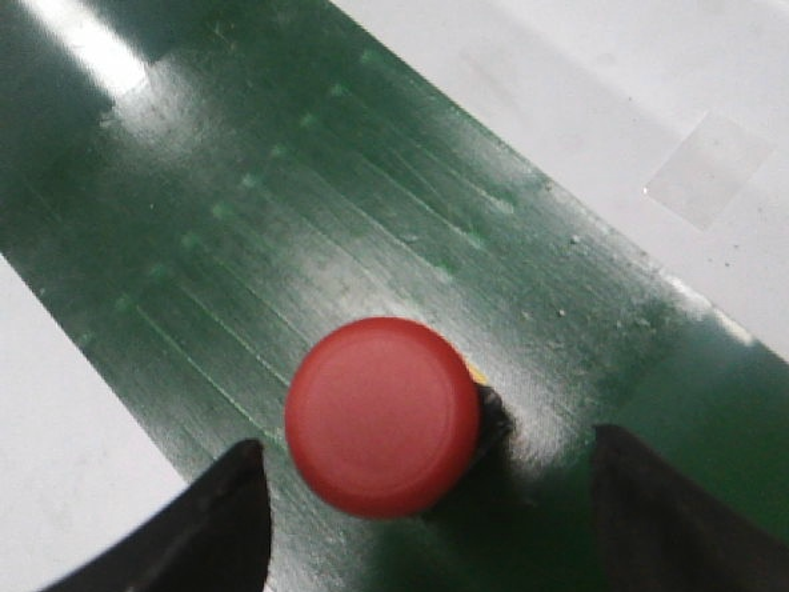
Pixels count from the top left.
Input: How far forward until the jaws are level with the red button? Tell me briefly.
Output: Still 18 millimetres.
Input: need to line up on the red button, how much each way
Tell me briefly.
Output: That's 11 millimetres left and 6 millimetres up.
